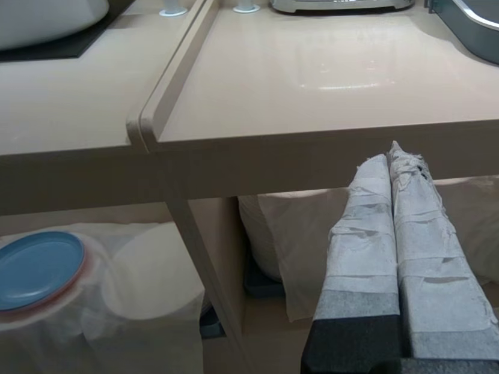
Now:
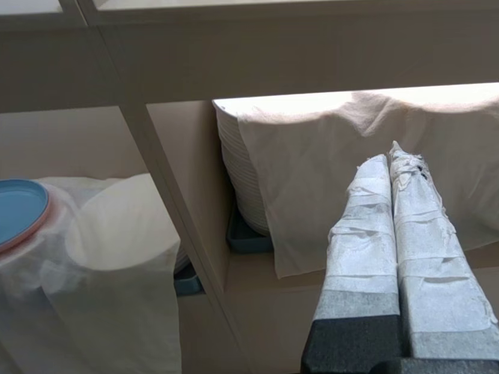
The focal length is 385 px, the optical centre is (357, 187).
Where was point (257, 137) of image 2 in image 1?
[273, 207]
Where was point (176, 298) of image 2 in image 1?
[201, 341]
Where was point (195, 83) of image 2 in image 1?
[230, 187]
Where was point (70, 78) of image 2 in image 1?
[129, 186]
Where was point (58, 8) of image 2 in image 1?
[127, 142]
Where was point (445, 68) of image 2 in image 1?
[434, 170]
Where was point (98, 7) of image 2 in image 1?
[158, 140]
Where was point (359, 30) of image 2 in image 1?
[364, 148]
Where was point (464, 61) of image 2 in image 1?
[449, 165]
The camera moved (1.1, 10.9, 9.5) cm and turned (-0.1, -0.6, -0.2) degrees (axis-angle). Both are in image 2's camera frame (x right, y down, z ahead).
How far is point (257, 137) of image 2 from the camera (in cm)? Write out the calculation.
Same point in image 1: (273, 207)
Lens distortion: small
Corrected for the turn = (273, 207) rotated by (0.1, 0.6, 0.2) degrees = (277, 206)
Shift in y = 206 - 137 = 69 px
Pixels from centre = 206 - 187 = 19 px
Depth = (focal length · move down - pixels from centre · move ahead) / shift = (385 · 10.9 - 19 · 9.5) / 69 = (4196.5 - 180.5) / 69 = 4016 / 69 = 58.2 cm
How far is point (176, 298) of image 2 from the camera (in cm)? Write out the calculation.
Same point in image 1: (201, 341)
Lens distortion: small
Corrected for the turn = (201, 341) rotated by (0.1, 0.6, 0.2) degrees = (205, 339)
Shift in y = 339 - 298 = 41 px
Pixels from centre = 339 - 187 = 152 px
Depth = (focal length · move down - pixels from centre · move ahead) / shift = (385 · 10.9 - 152 · 9.5) / 41 = (4196.5 - 1444) / 41 = 2752.5 / 41 = 67.1 cm
